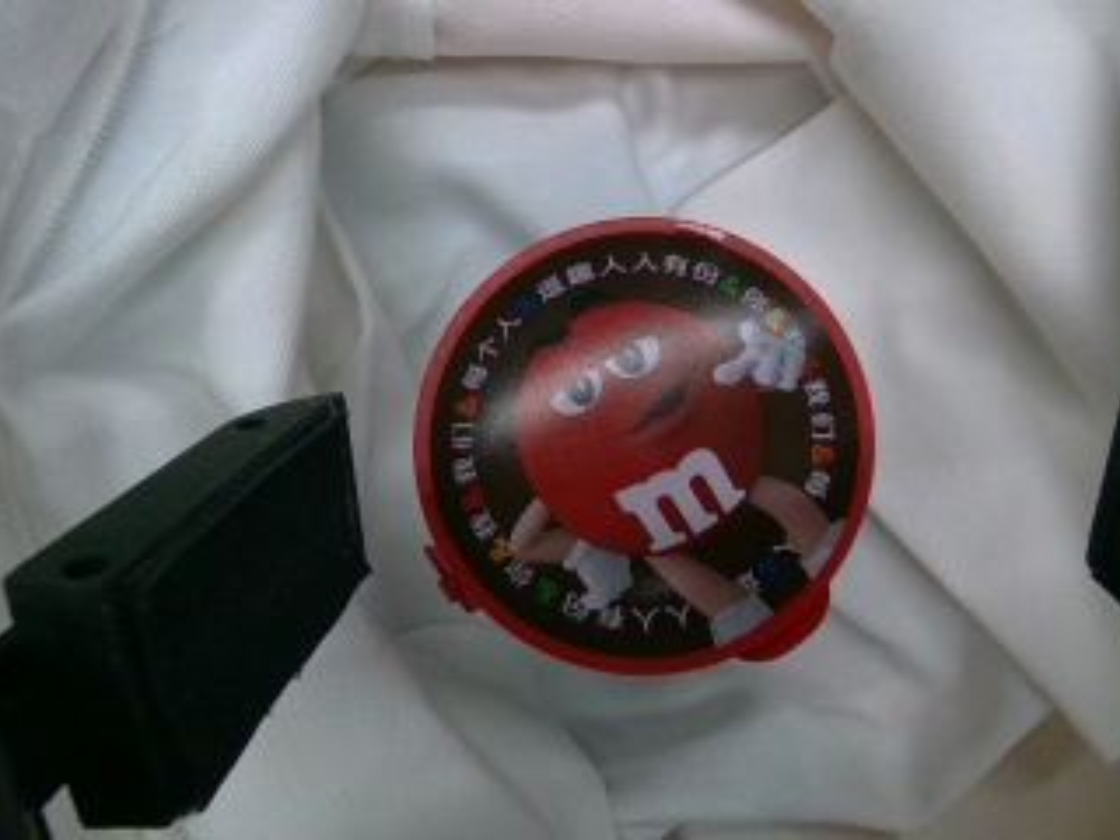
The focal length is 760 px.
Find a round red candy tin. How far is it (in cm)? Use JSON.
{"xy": [642, 428], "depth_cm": 10.5}
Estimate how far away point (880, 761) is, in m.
0.161
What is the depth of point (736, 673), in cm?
16.9
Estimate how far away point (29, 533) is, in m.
0.115
